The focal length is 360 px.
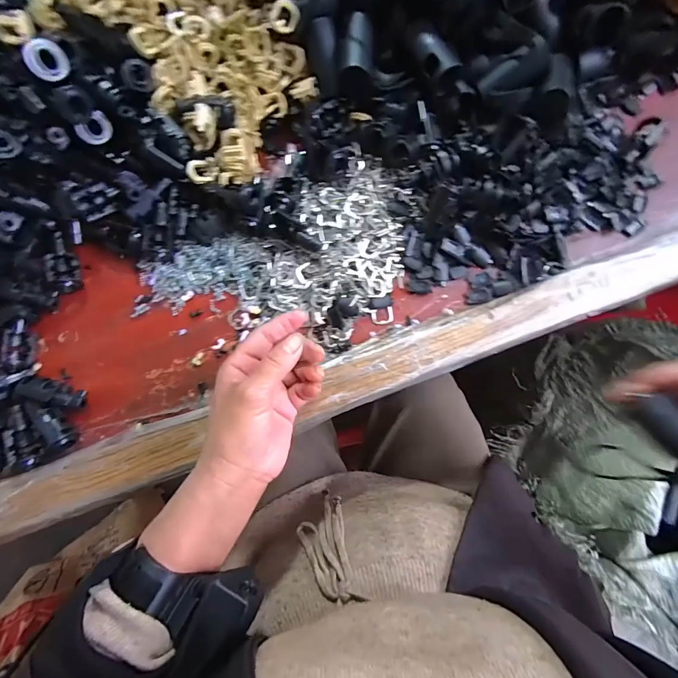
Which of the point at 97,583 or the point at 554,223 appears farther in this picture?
the point at 554,223

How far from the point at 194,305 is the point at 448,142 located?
11.14 inches

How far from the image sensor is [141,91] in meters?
0.33

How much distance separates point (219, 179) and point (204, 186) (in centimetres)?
1.6

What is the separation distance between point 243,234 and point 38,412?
0.23 metres

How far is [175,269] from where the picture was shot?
34.7 cm

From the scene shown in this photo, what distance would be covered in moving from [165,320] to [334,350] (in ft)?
0.54

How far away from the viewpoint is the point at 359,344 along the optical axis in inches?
13.20

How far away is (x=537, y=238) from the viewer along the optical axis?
33.8 centimetres

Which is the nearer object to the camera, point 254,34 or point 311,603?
point 311,603

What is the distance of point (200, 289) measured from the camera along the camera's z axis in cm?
34.4

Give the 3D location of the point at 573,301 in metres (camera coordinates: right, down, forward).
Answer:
(0.219, -0.035, 0.338)

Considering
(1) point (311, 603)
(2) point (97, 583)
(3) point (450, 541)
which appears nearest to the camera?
(2) point (97, 583)

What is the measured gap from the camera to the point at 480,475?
0.39m

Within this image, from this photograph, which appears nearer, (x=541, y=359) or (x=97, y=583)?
(x=97, y=583)

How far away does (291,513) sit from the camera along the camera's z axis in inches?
15.50

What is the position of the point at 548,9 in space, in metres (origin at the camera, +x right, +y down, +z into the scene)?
(0.190, -0.299, 0.328)

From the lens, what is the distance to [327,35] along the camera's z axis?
339 millimetres

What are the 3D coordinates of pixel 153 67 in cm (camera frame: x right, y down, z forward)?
(-16.9, -24.7, 33.0)

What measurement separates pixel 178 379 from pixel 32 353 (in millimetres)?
136

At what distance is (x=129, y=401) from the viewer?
1.069 feet

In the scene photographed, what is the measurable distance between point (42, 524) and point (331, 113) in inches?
17.80

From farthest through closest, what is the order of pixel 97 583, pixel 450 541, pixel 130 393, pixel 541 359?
pixel 541 359 > pixel 130 393 > pixel 450 541 > pixel 97 583
